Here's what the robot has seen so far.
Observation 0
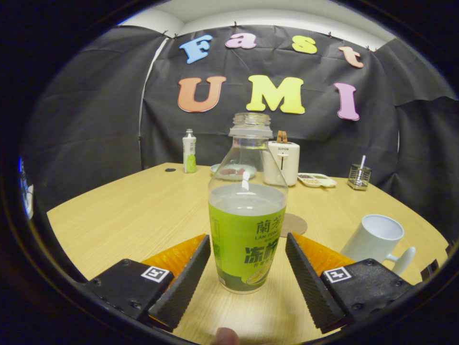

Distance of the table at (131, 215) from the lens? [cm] Maybe 28.8 cm.
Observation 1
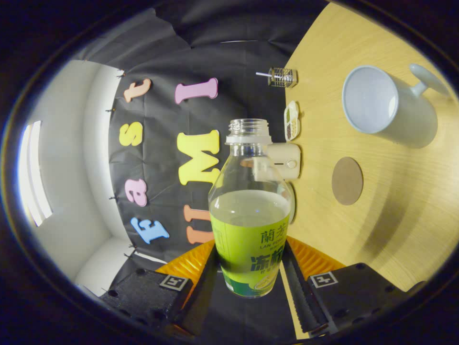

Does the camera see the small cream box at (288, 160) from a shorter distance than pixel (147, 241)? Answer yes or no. yes
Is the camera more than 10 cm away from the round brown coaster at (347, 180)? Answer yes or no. yes
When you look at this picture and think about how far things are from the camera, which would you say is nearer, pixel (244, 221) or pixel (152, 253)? Pixel (244, 221), by the look of it.
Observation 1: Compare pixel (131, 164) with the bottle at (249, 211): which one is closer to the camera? The bottle at (249, 211) is closer to the camera.
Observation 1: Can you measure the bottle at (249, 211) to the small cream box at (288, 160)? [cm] My estimate is 41.1 cm.
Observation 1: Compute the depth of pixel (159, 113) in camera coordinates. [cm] 81.6 cm from the camera.
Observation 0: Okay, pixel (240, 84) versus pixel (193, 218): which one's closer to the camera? Pixel (193, 218) is closer to the camera.
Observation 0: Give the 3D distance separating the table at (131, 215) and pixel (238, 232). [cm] 30.6 cm or so.
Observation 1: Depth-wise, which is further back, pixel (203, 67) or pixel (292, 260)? It's pixel (203, 67).
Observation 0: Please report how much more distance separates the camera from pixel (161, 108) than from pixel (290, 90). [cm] That's about 11.2 cm.
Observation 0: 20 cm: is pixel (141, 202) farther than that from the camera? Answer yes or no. yes
